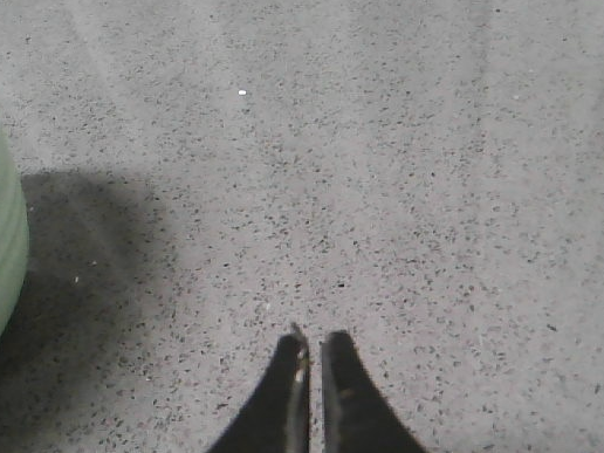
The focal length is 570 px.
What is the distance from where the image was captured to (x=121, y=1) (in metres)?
0.525

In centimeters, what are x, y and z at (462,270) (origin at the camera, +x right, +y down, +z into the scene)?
(7.2, 2.0, 25.5)

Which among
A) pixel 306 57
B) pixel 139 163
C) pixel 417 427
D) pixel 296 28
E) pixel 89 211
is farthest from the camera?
pixel 296 28

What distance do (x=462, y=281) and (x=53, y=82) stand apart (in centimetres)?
34.7

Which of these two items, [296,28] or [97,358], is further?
[296,28]

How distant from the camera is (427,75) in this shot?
1.199 feet

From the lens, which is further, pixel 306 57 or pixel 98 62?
pixel 98 62

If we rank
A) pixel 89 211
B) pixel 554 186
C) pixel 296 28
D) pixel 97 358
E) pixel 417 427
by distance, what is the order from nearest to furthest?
1. pixel 417 427
2. pixel 97 358
3. pixel 554 186
4. pixel 89 211
5. pixel 296 28

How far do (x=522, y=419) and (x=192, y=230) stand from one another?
0.590ft

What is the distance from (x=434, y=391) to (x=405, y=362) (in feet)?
0.053

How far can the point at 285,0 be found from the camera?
47.3 centimetres

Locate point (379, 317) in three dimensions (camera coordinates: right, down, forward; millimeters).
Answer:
(33, 39, 245)

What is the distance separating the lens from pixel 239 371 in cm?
23.9

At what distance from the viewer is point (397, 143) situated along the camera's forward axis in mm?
324

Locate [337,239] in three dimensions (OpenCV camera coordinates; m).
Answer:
(0.018, 0.006, 0.281)

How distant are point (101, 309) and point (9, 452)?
0.069 meters

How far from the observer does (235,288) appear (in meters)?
0.270

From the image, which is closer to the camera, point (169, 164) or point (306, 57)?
point (169, 164)

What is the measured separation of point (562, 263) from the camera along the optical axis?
24.9 centimetres

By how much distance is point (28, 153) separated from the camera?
377 mm

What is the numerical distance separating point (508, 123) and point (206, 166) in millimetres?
174

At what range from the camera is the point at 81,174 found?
0.353m

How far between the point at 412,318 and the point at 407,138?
123 millimetres
